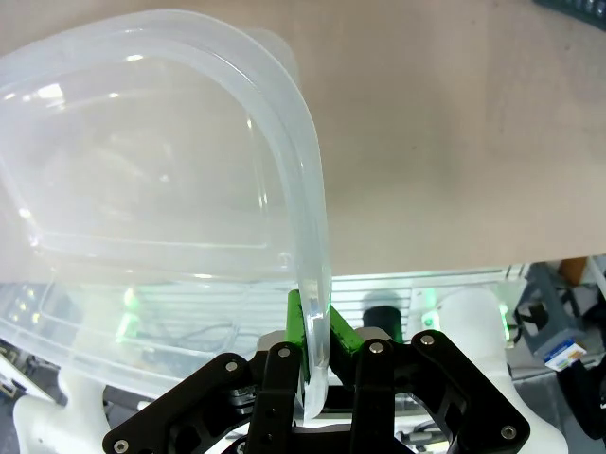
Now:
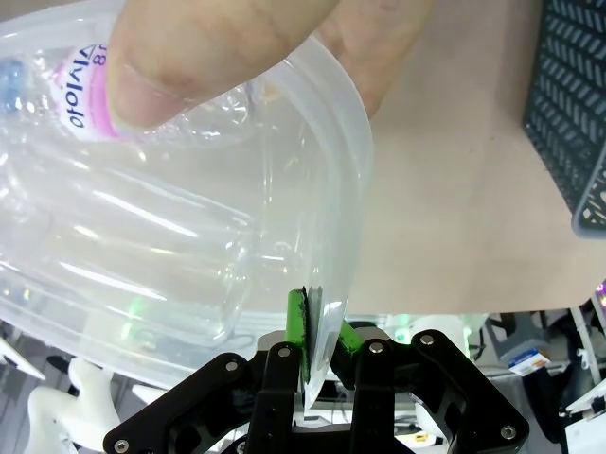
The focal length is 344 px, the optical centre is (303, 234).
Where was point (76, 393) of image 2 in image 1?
[63, 402]
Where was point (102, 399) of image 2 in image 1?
[93, 412]
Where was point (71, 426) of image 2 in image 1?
[58, 444]
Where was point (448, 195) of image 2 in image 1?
[462, 84]
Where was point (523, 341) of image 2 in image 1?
[557, 332]
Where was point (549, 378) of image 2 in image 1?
[585, 372]
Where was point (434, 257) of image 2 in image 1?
[459, 179]
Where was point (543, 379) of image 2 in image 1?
[580, 373]
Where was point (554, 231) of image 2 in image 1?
[592, 136]
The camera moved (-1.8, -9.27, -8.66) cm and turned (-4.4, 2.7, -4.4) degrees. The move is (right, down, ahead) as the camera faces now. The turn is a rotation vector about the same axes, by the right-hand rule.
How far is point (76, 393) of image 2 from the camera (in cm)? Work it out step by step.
Same point in image 1: (63, 402)
Lens distortion: too large to triangulate
Depth by eye ≈ 62.0 cm
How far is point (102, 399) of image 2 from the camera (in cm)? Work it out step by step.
Same point in image 1: (93, 412)
Lens distortion: too large to triangulate
Depth by eye ≈ 63.7 cm
